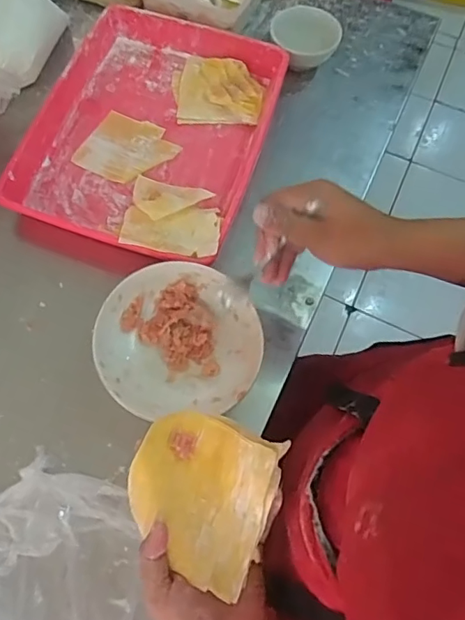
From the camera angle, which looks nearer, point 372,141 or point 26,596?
point 26,596

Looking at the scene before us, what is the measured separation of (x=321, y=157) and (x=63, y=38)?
427 mm

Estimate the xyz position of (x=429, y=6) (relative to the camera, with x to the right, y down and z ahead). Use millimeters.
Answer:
(749, -1192, 1991)

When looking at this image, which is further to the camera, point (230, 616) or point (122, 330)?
point (122, 330)

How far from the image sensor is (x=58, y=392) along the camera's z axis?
536mm

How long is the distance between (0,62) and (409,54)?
1.945ft

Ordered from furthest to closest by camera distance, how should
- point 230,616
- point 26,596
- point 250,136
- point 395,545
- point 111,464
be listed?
point 250,136 > point 111,464 > point 26,596 > point 230,616 > point 395,545

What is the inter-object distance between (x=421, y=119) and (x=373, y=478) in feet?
5.756

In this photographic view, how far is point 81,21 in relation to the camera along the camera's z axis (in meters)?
0.723

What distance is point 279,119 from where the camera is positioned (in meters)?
0.701

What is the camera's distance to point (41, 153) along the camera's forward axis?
609mm

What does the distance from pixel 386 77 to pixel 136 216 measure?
43.6 cm

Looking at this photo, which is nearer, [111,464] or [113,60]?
[111,464]

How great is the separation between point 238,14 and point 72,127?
0.952 ft

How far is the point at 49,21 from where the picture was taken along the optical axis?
0.661m

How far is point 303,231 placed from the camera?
42.8cm

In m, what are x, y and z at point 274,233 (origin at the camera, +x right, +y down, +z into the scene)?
(0.032, -0.067, 0.433)

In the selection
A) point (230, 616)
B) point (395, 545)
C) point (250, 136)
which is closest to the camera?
point (395, 545)

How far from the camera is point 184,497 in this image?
434 millimetres

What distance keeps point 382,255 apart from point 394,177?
140.5 cm

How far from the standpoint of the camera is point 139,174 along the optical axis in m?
0.627

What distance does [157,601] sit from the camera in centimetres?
38.9

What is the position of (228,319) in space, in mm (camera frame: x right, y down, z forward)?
(-9, 7, 568)
